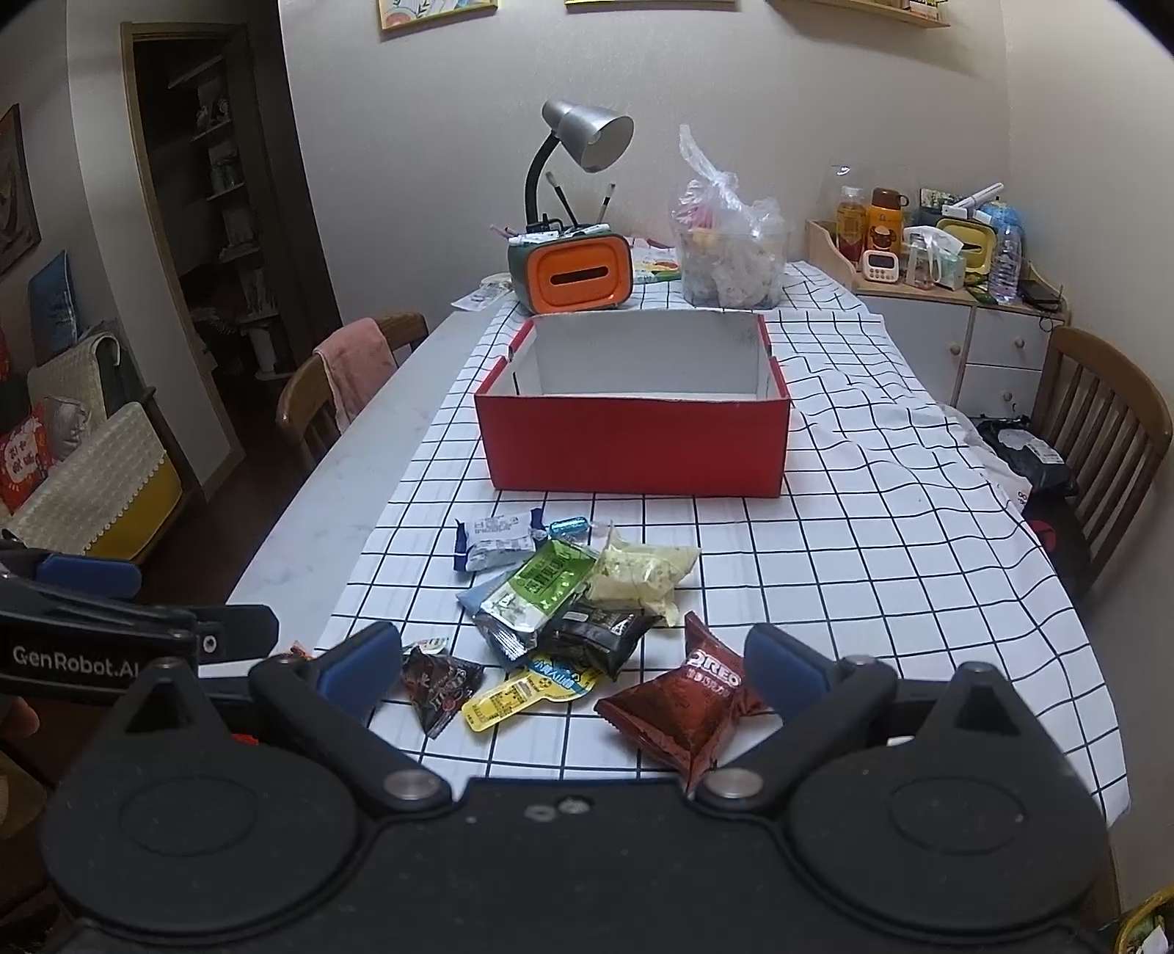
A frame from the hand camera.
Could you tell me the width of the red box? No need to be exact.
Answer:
273 millimeters
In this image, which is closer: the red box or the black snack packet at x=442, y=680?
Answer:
The black snack packet
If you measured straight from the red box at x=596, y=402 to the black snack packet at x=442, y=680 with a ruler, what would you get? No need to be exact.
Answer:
253 millimeters
